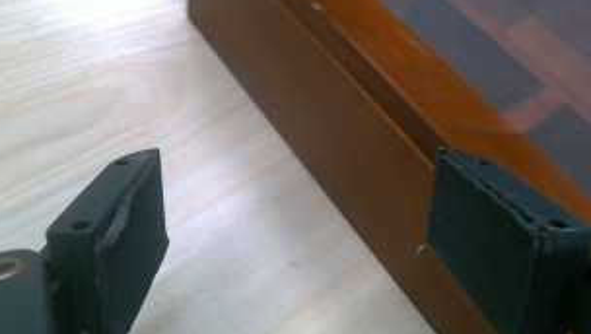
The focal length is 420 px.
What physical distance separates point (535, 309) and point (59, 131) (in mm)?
149

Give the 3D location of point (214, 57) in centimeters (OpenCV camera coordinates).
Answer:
(-3.6, -4.9, 18.4)

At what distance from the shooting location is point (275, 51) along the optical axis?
152 millimetres

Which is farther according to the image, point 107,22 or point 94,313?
point 107,22

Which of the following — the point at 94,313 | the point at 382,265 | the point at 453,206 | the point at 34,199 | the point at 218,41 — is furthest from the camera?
the point at 218,41

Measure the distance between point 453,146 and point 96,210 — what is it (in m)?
0.076

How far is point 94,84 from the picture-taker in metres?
0.160

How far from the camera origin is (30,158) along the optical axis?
0.139 metres

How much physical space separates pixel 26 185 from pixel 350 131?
11.0 cm

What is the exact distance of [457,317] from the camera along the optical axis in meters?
0.124

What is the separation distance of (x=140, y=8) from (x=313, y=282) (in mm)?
143

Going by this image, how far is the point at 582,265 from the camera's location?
7.0 centimetres

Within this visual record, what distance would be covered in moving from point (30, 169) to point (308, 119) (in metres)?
0.098

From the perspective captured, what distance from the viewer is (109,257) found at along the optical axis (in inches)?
2.56

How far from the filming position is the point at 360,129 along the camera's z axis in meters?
0.136

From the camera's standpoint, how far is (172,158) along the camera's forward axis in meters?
0.154

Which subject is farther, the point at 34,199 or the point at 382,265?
the point at 382,265

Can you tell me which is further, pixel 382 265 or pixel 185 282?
pixel 382 265

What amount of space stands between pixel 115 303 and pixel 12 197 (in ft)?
0.297

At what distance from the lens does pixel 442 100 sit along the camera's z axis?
12.1cm

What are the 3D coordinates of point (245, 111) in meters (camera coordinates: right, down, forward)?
(-0.021, -0.023, 0.173)

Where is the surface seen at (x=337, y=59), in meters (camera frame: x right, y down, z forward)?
(0.013, -0.033, 0.131)

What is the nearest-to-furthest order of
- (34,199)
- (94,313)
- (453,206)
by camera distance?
(94,313) → (453,206) → (34,199)
